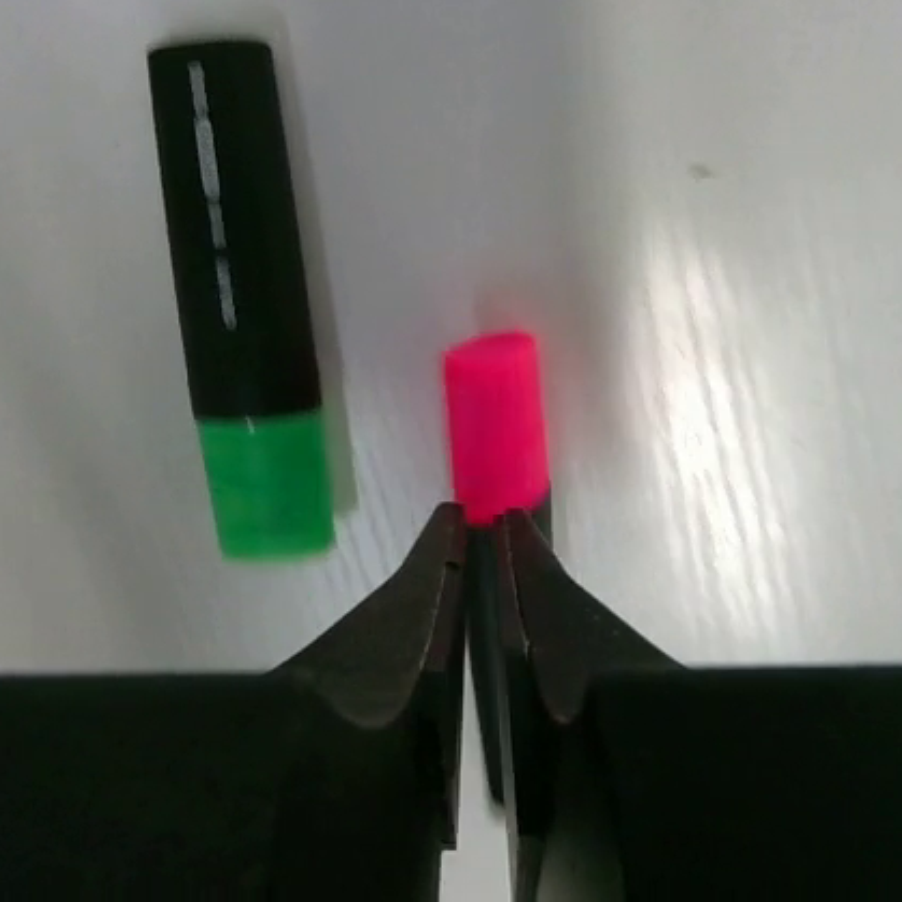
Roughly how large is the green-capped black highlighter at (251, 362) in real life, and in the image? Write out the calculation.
Physical span ≈ 10.2 cm
Endpoints: (206, 42), (278, 553)
Span in pixels = √((278 - 206)² + (553 - 42)²) = 516 px
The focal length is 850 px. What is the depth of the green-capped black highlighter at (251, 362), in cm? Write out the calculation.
Depth = focal length × physical span / span in pixels = 850 × 10.2 / 516 = 16.8 cm
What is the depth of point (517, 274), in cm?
17.5
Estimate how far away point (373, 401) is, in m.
0.185
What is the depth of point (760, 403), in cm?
18.0
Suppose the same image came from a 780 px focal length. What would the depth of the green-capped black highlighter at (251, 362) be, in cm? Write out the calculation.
Depth = focal length × physical span / span in pixels = 780 × 10.2 / 516 = 15.4 cm
